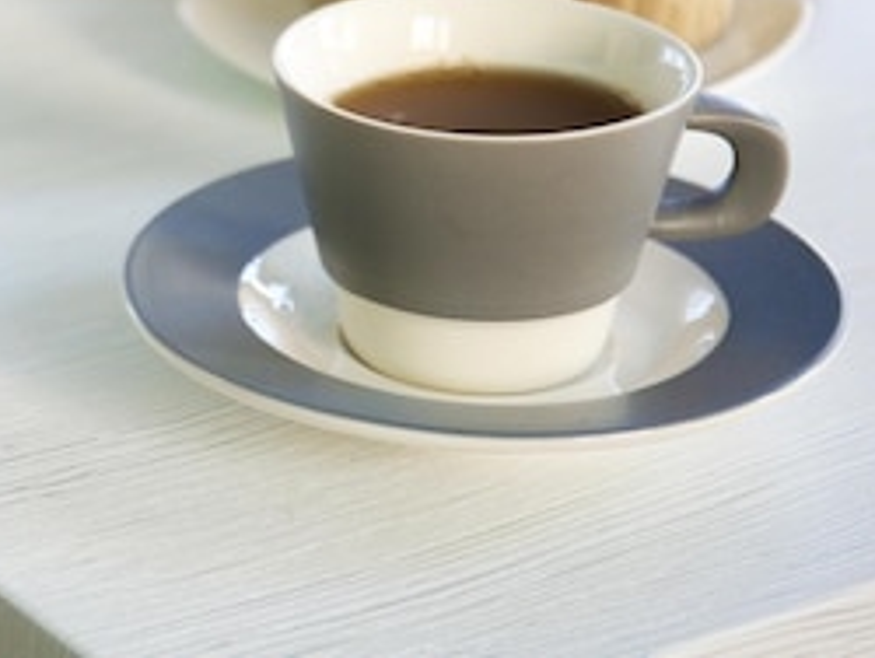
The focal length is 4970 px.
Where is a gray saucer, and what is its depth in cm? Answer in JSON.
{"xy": [302, 372], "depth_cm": 110.3}
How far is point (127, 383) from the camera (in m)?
1.119
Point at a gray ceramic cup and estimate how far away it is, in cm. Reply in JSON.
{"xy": [502, 201], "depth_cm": 108.6}
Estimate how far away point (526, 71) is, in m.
1.140
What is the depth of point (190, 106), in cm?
126.7
